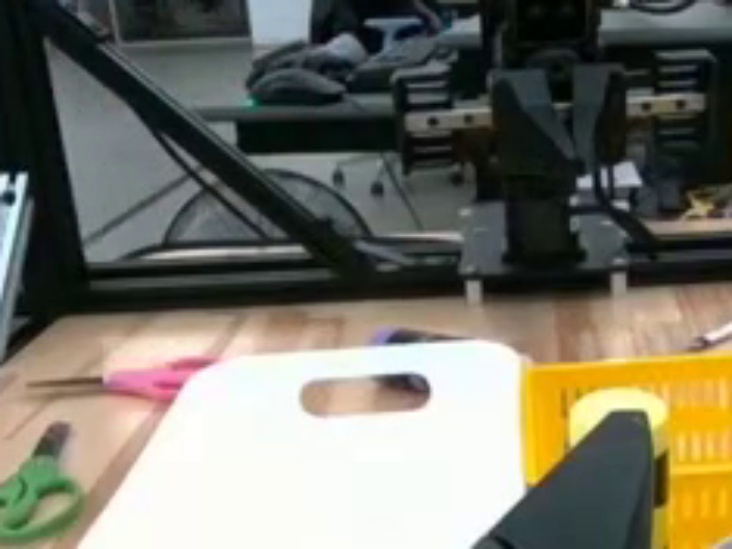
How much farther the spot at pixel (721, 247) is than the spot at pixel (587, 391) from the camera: 31 cm.
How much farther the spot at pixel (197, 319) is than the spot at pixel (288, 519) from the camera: 31 cm.
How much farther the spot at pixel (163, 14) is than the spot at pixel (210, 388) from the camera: 466 cm.
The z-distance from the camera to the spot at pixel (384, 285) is 78 cm.
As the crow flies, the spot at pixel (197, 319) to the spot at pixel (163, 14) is 458 cm.
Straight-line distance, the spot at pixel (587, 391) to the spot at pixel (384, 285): 32 cm.
